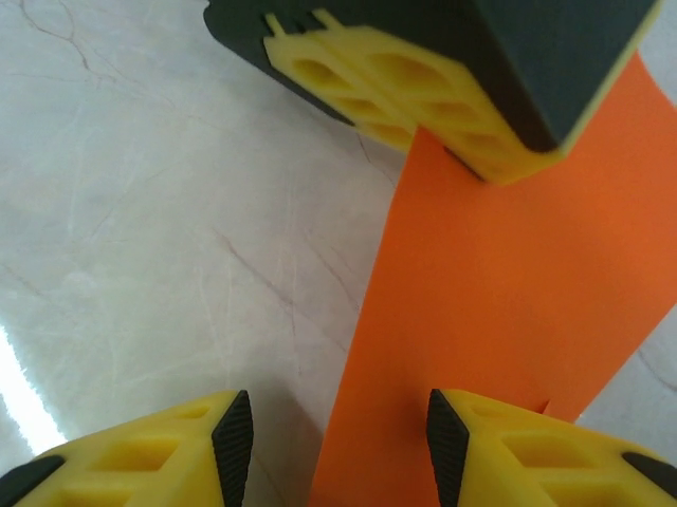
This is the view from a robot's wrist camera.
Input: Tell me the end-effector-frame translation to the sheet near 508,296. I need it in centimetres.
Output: I'd say 4 cm right, 1 cm up and 2 cm forward.
